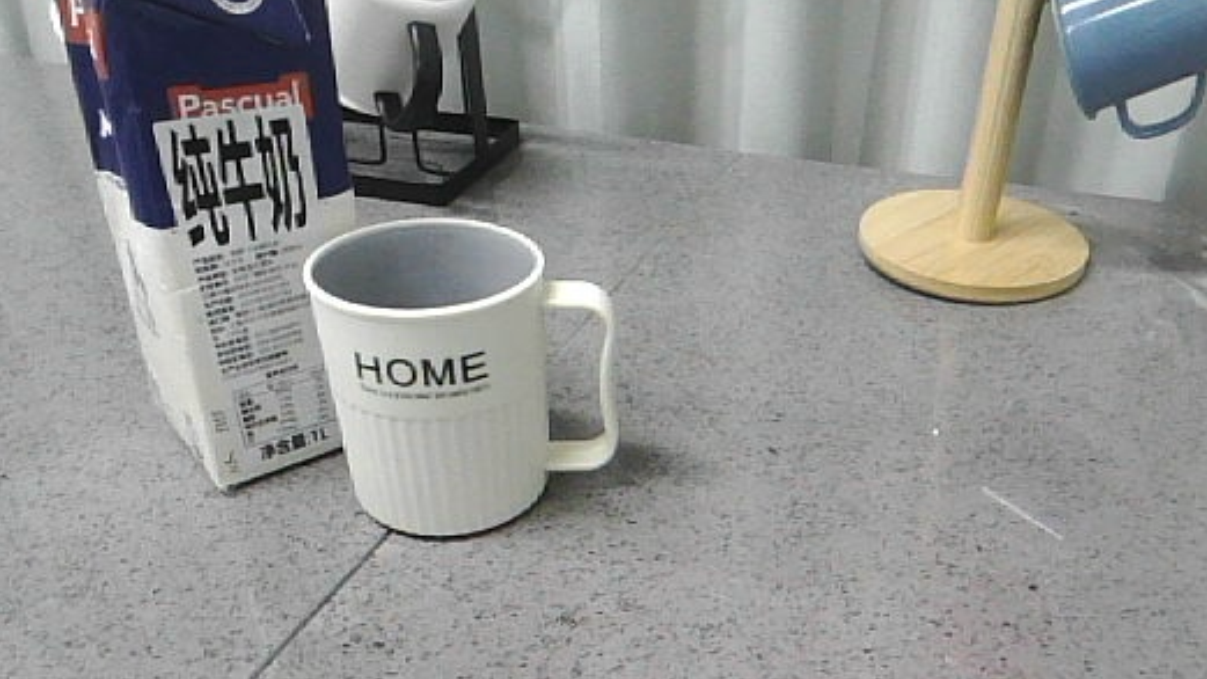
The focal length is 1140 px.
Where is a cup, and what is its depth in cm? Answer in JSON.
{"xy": [445, 371], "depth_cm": 38.7}
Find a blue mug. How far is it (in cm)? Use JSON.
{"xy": [1140, 42], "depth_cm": 53.5}
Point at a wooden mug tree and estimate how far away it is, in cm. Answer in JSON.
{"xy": [978, 209], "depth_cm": 62.7}
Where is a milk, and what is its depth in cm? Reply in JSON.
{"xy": [205, 218], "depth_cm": 39.3}
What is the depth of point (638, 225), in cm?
67.6
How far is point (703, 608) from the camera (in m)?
0.403
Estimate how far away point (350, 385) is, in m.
0.398
